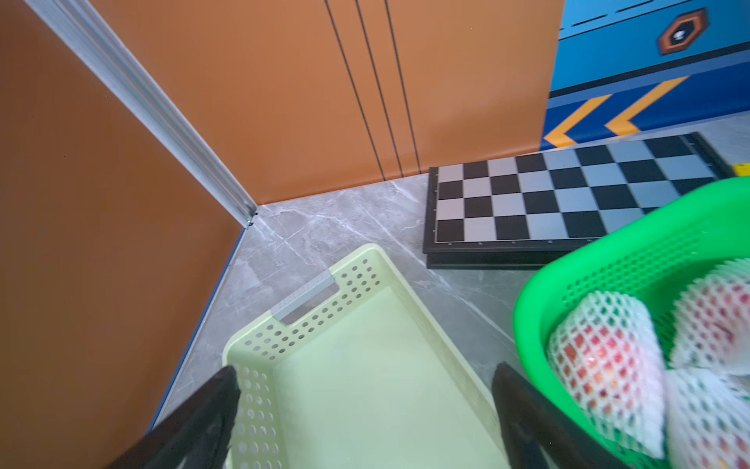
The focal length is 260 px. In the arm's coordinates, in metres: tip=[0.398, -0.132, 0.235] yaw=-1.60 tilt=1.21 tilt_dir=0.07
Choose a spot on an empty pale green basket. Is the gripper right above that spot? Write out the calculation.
Empty pale green basket: at (365, 325)
Spot straight below the gripper: (427, 441)
Offset right in the picture ≈ -0.062 m
Offset up in the picture ≈ 0.115 m
Picture right, in the arm's axes = (cos(yaw), sin(yaw)) = (cos(-1.60), sin(-1.60)) = (-0.029, -1.000)
Picture up, in the arm's axes = (-sin(yaw), cos(yaw)) = (1.000, -0.029)
Move = offset right · picture right + offset up · picture up = -0.062 · (-0.029, -1.000) + 0.115 · (1.000, -0.029) = (0.117, 0.059) m
Goal = tip + move = (0.398, -0.132) + (0.117, 0.059) = (0.515, -0.073) m
Length of the move = √(0.117² + 0.059²) = 0.131 m
Lined up (within 0.02 m)? 0.131 ≥ 0.02, so no
